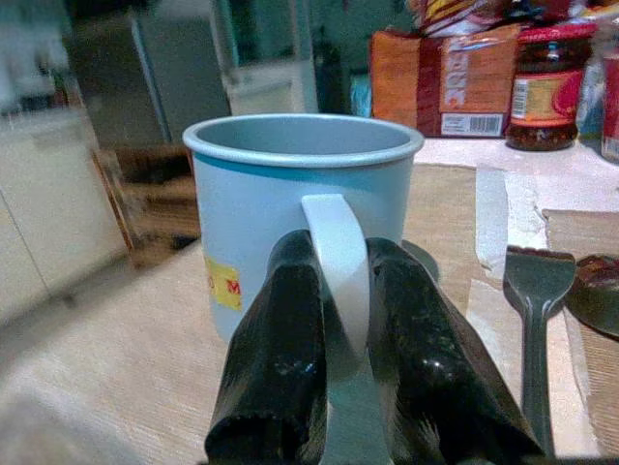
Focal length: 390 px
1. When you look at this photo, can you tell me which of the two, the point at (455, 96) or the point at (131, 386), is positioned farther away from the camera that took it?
The point at (455, 96)
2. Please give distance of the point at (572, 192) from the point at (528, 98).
About 14 cm
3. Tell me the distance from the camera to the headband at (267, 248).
I don't see the headband anywhere in the frame.
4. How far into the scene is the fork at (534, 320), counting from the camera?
About 15 cm
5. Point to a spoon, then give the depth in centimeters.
(598, 300), 16 cm
